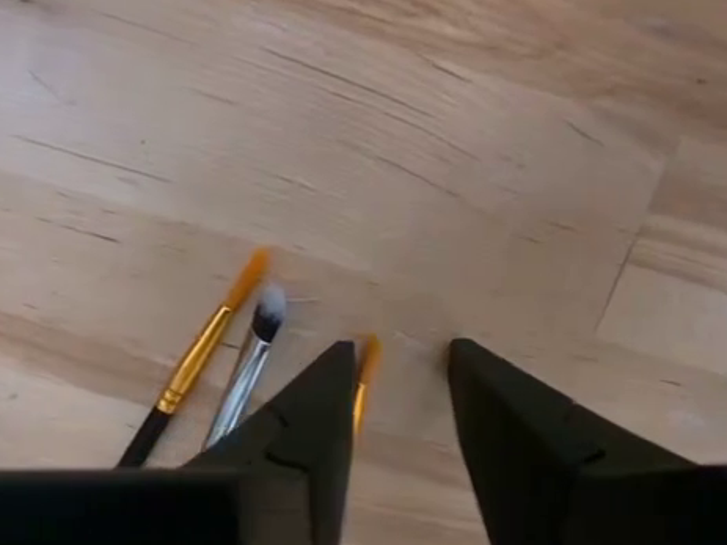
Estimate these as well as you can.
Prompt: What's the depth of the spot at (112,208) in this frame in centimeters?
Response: roughly 10.3 centimetres

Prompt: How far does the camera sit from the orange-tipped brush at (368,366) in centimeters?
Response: roughly 11.1 centimetres

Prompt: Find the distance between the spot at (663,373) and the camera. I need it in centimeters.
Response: roughly 11.0 centimetres

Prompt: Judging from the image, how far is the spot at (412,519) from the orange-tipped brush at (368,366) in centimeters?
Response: roughly 4.1 centimetres

